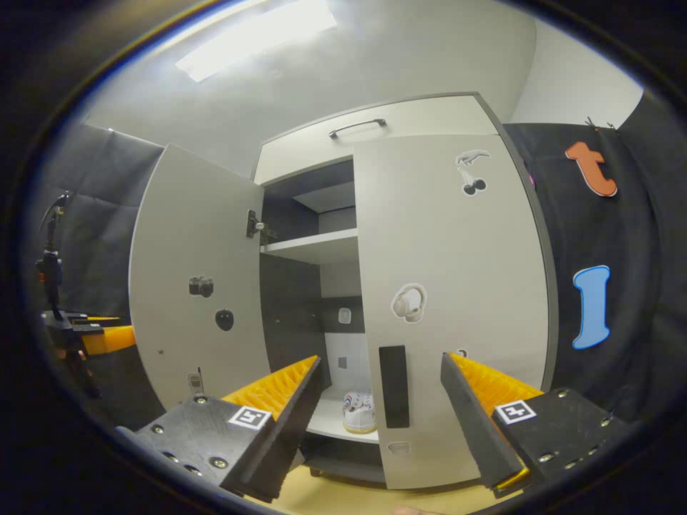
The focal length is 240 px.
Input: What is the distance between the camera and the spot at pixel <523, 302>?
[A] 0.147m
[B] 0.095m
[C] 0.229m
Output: C
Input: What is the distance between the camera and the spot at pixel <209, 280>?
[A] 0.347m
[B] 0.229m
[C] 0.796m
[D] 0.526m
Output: A
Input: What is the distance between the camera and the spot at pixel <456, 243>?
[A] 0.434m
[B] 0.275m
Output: B
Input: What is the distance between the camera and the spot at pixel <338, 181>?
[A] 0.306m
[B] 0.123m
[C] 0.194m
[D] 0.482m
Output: D
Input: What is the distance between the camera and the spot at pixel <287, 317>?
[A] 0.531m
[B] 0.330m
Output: A
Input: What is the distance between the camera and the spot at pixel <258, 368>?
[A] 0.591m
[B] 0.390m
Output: B
